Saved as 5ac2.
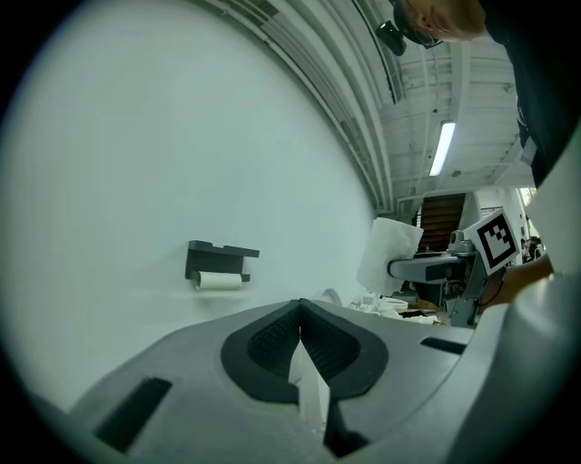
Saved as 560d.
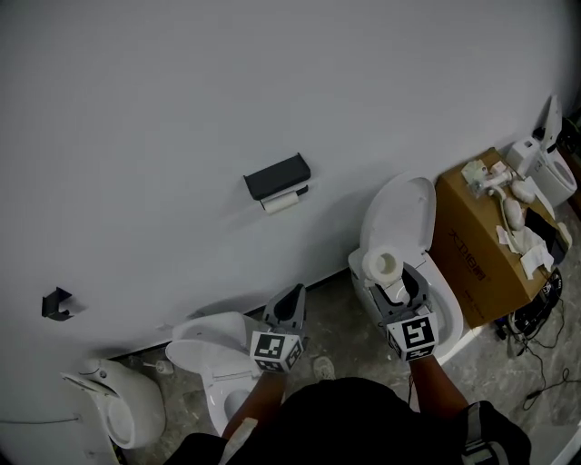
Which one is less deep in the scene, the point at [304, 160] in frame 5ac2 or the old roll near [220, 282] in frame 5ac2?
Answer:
the old roll near [220, 282] in frame 5ac2
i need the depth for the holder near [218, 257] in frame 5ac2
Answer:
about 372 millimetres
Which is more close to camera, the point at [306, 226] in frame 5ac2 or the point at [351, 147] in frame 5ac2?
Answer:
the point at [306, 226] in frame 5ac2
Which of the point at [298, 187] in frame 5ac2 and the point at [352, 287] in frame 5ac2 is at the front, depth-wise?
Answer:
the point at [298, 187] in frame 5ac2
